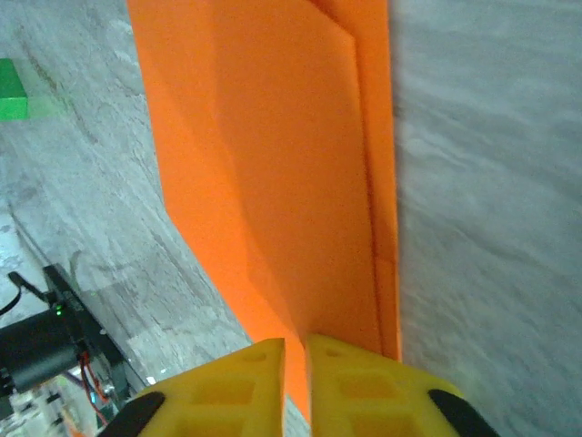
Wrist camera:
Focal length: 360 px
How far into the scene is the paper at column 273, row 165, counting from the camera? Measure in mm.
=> 87 millimeters
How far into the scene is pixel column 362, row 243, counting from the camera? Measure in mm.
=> 75 millimeters
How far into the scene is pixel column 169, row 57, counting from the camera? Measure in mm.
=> 106 millimeters
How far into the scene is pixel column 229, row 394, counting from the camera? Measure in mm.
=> 71 millimeters
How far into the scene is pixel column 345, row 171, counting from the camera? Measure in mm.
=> 72 millimeters
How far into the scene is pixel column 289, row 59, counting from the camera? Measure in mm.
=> 74 millimeters
